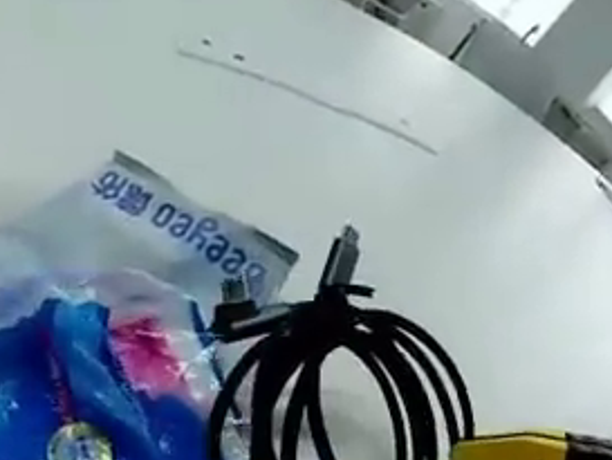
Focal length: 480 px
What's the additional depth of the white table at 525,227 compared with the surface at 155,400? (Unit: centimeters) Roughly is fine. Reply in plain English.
The gap is 36 centimeters.
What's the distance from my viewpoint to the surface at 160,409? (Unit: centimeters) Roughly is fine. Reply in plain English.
Looks like 14 centimeters.
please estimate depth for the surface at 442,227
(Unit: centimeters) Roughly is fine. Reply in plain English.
The surface at 442,227 sits about 38 centimeters away.
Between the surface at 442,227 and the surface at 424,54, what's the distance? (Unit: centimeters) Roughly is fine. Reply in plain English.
Looks like 69 centimeters.
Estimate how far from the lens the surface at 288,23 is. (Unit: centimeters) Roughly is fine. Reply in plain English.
Roughly 59 centimeters.
